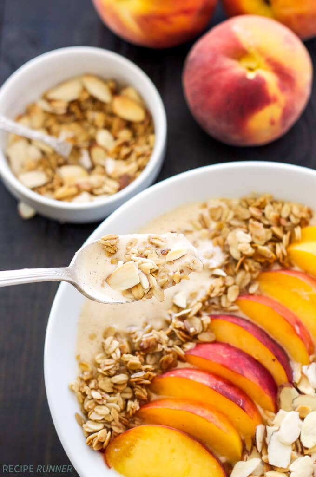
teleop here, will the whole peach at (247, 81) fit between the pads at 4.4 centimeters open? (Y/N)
N
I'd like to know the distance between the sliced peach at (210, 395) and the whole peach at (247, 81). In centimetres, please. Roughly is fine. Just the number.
17
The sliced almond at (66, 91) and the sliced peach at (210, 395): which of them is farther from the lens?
sliced almond
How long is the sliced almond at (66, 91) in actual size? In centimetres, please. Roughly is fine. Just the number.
2
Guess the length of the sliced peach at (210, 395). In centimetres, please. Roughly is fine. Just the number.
5
